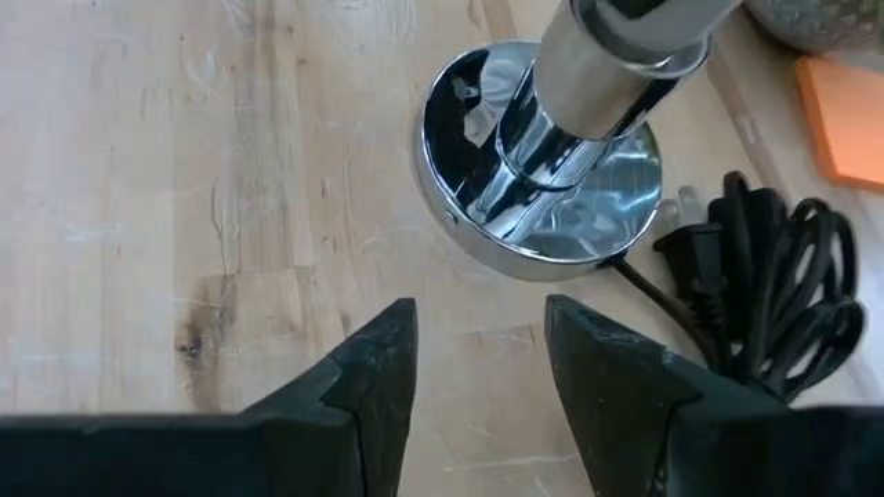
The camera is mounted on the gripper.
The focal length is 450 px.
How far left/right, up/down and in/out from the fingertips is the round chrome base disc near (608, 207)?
Right by 52 mm, up by 12 mm and forward by 65 mm
